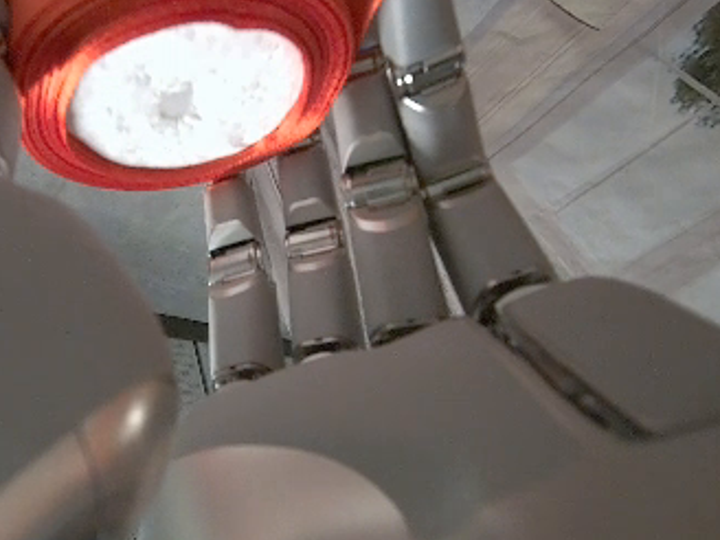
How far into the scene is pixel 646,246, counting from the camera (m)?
Approximately 0.559 m
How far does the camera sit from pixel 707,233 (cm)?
Approximately 54.0 cm
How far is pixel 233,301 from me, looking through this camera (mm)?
Approximately 131 mm
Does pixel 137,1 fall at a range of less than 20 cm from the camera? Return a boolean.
True
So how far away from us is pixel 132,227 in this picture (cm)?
Approximately 117.8 cm
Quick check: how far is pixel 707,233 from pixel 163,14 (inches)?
Approximately 22.2 in
